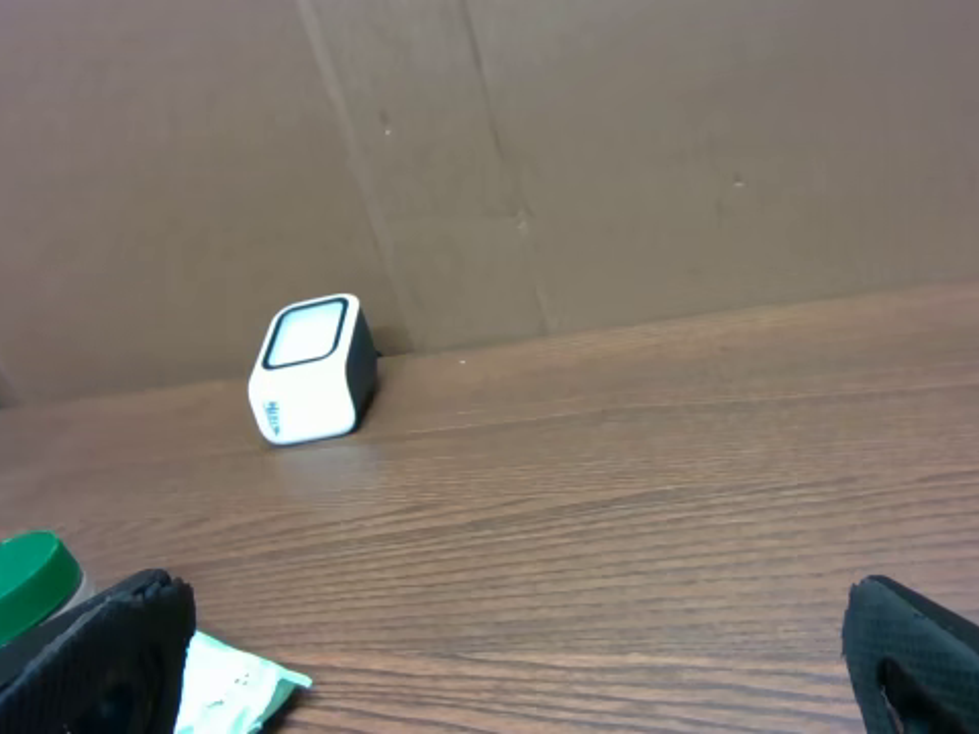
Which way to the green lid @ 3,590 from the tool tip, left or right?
left
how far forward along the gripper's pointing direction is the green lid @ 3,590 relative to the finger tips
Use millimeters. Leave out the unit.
171
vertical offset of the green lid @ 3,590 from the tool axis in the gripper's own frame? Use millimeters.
down 162
